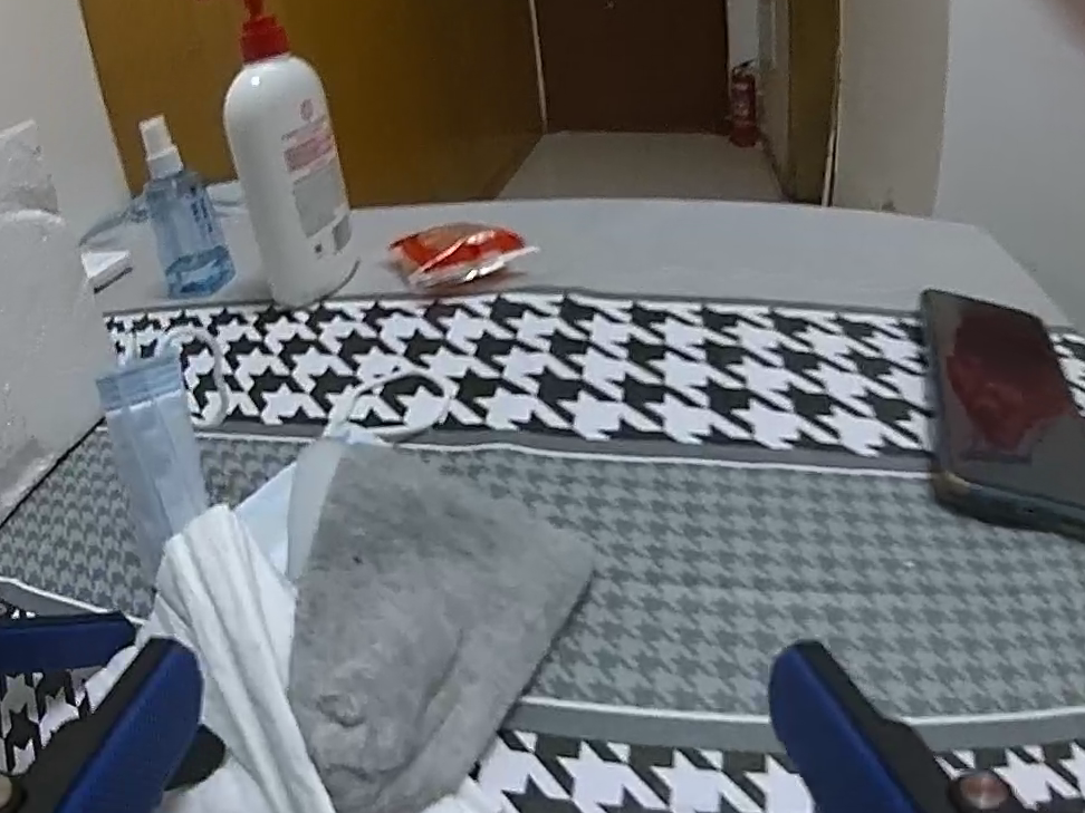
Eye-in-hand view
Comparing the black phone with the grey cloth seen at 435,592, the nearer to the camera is the grey cloth.
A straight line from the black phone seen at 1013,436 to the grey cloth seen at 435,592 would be 0.227 meters long.
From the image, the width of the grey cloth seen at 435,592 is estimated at 0.062 meters.
